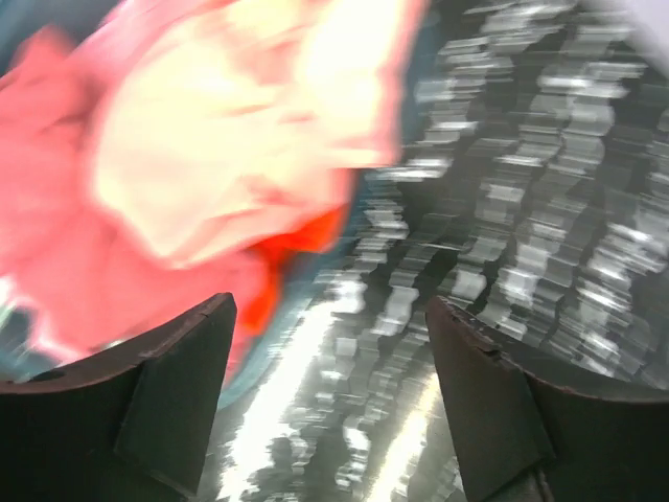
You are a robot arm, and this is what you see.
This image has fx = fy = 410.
Give the 3D distance separating point [563, 237] and point [150, 259]. Use mm. Roughly is fine. Tell me briefly. 409mm or so.
How much farther than point [547, 446] is point [468, 167] from the camera (mm)? Roughly is fine. Tell me briefly. 342mm.
I need to know which is nearer the camera, point [563, 237] or point [150, 259]. Tell me briefly. It looks like point [150, 259] is nearer.
